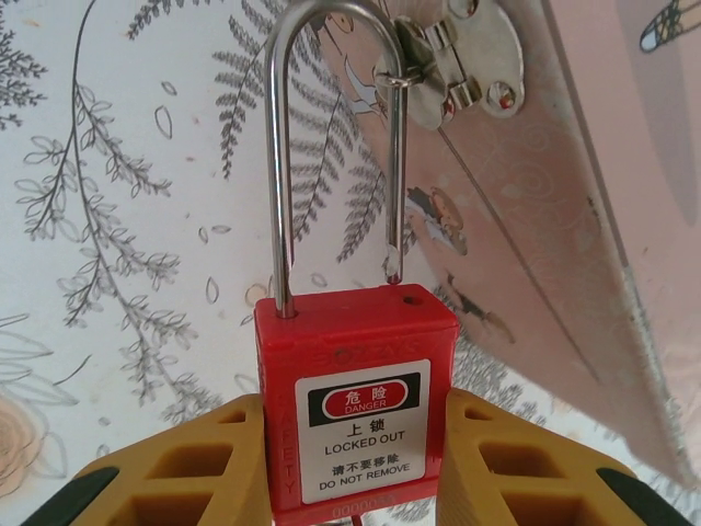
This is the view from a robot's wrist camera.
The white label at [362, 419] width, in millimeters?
That'd be about 25 mm.
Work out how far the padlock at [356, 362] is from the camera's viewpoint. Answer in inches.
Maybe 3.0 in.
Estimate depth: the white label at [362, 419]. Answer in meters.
Around 0.081 m.
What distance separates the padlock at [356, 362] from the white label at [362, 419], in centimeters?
Just about 1.3 cm.
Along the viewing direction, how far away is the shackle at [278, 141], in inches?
Its depth is about 2.8 in.
